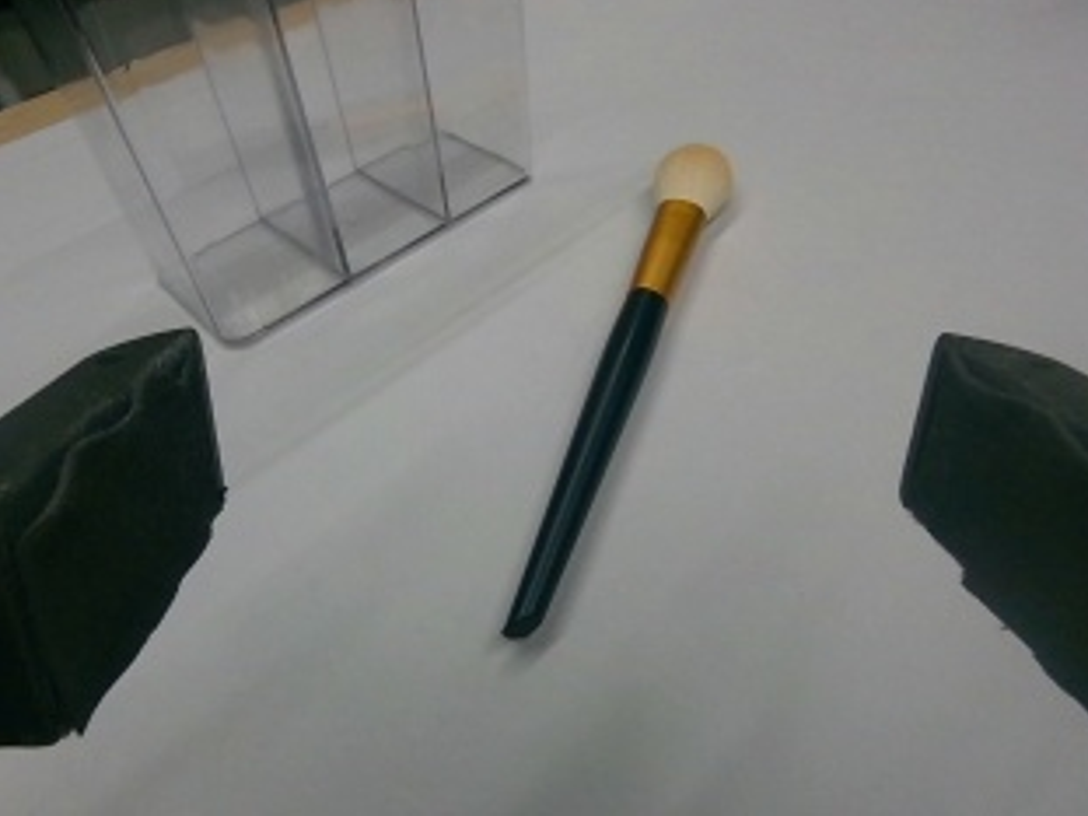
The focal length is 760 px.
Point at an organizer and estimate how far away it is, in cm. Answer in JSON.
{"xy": [313, 131], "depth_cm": 20.8}
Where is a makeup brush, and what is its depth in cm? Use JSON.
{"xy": [694, 176], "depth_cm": 24.3}
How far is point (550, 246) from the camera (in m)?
0.249
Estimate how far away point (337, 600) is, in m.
0.163
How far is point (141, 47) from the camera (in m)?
0.172
